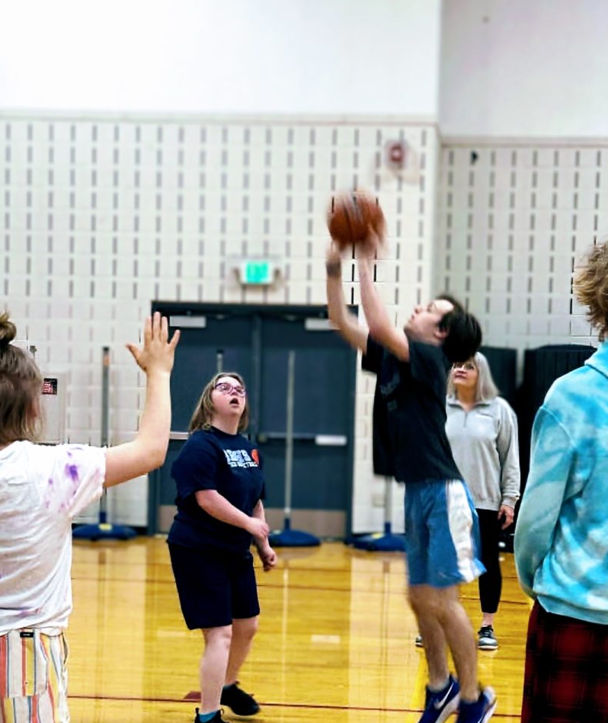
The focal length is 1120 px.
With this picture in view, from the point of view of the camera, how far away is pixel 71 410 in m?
5.04

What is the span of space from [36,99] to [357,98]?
3022mm

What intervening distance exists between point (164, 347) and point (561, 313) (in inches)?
70.5

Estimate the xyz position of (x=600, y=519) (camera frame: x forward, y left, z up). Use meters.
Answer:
(2.60, -0.69, -0.36)

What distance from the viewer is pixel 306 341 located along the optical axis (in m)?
10.6

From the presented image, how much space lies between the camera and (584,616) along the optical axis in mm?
2579

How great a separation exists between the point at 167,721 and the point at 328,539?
17.5 feet

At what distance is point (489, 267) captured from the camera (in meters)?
11.1

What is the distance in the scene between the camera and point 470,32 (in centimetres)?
1114

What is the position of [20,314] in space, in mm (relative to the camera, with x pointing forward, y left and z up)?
(10398, 2630, 439)

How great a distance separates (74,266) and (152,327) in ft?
25.6

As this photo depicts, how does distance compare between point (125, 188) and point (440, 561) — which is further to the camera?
point (125, 188)

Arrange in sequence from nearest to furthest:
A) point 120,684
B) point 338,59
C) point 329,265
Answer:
point 329,265, point 120,684, point 338,59

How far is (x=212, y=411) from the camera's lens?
419 centimetres

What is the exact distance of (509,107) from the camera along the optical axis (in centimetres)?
1114

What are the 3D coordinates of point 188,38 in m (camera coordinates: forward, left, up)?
(10.47, 1.08, 3.03)

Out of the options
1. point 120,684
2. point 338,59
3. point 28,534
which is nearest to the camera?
point 28,534

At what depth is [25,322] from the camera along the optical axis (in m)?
10.2

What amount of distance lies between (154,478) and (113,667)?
0.96 m

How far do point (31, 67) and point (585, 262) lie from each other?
8730 millimetres

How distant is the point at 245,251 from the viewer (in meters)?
10.6

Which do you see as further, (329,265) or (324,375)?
(324,375)

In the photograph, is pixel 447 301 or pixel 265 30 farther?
pixel 265 30
